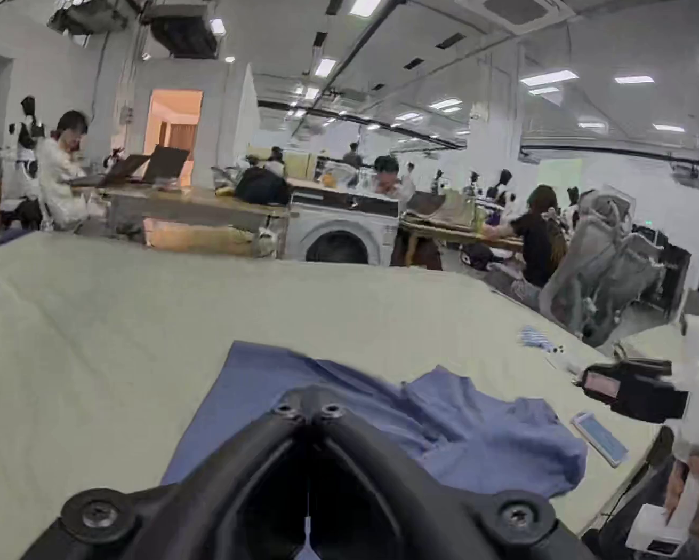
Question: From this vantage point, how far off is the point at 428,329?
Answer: Roughly 0.79 m from the viewpoint.

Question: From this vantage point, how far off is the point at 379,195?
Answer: Roughly 1.56 m from the viewpoint.

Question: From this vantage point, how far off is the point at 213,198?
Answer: Roughly 1.21 m from the viewpoint.

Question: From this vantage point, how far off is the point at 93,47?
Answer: Roughly 3.08 m from the viewpoint.

